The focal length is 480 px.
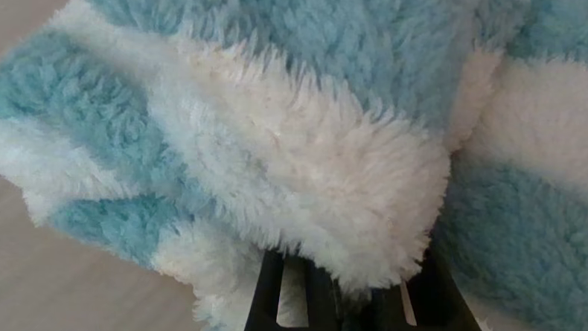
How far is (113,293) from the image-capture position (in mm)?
180

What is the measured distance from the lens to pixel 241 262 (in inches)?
4.37

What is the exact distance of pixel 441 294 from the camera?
88mm

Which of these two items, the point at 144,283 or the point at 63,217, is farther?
the point at 144,283

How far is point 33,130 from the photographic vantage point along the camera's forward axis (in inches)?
4.35

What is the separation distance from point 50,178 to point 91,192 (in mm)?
10

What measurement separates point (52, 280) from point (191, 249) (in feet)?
0.317

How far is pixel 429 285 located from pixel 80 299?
137mm

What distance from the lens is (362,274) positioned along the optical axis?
0.091 m

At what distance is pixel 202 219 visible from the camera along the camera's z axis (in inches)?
4.36

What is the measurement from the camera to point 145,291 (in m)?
0.183

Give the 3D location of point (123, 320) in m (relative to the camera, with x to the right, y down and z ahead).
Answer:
(-0.063, 0.058, 0.174)

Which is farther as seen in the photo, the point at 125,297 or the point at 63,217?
the point at 125,297

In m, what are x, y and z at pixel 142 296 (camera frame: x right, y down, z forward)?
(-0.058, 0.050, 0.182)

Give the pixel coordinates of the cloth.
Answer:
(312, 115)

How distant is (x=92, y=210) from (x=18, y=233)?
0.295ft

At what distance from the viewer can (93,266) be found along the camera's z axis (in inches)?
7.27
